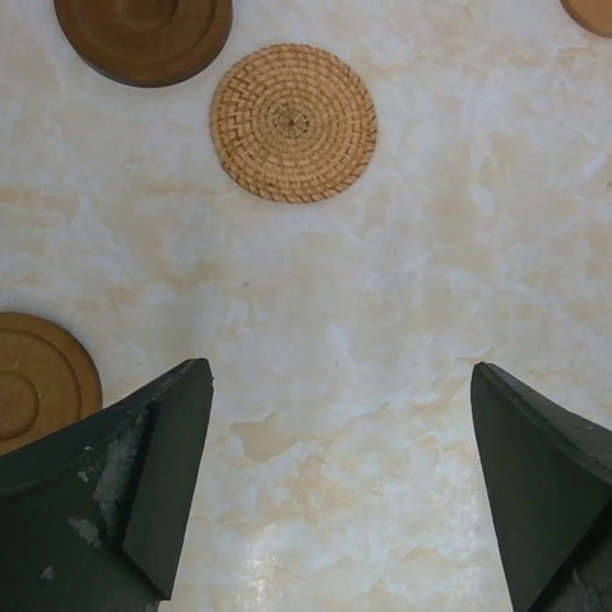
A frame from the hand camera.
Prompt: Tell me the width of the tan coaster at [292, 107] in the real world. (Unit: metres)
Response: roughly 0.106 metres

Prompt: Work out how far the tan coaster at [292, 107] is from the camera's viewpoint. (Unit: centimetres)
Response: roughly 35.7 centimetres

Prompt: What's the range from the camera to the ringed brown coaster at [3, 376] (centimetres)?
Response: roughly 32.0 centimetres

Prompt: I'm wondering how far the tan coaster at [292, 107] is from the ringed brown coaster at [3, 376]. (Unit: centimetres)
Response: roughly 24.1 centimetres

